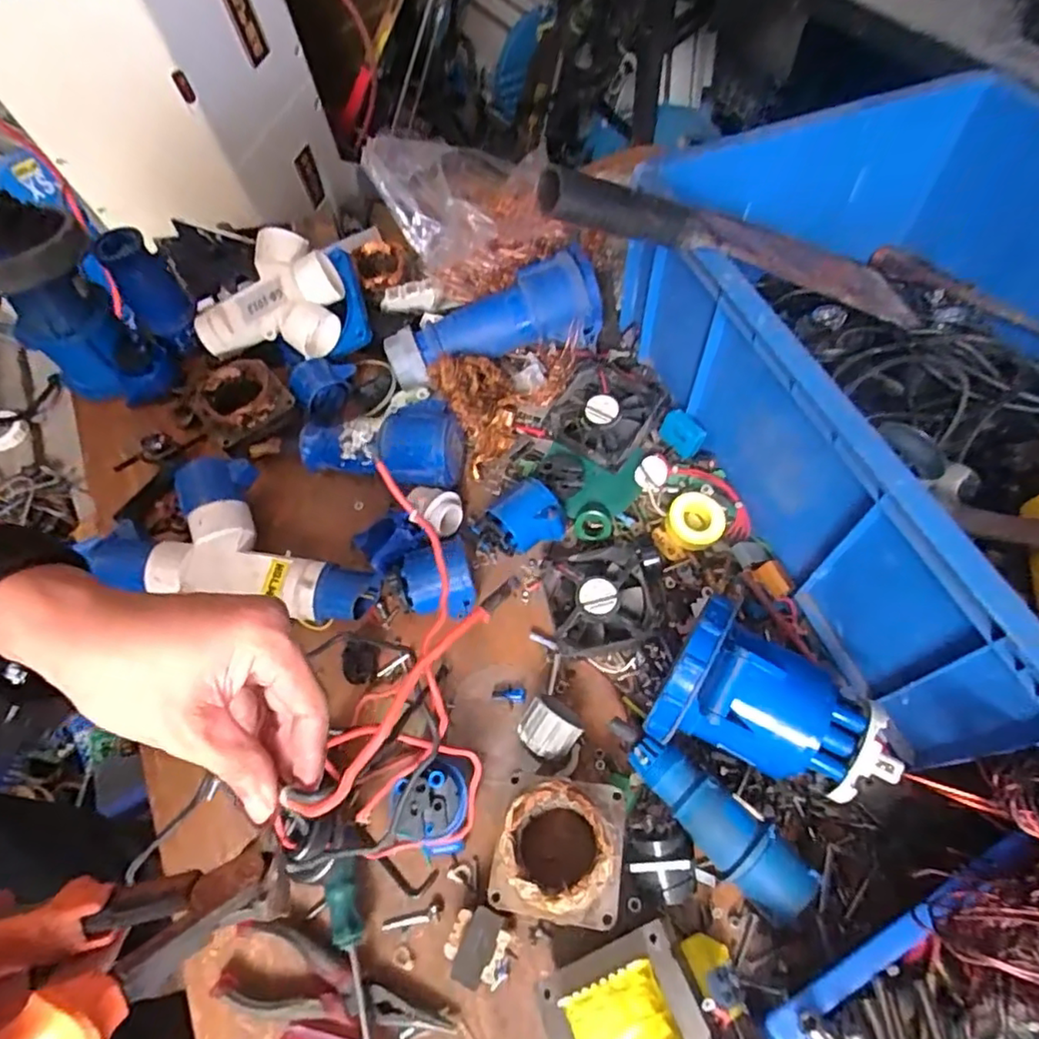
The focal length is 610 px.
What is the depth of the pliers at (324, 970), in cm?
38.6
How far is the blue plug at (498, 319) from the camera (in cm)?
57.1
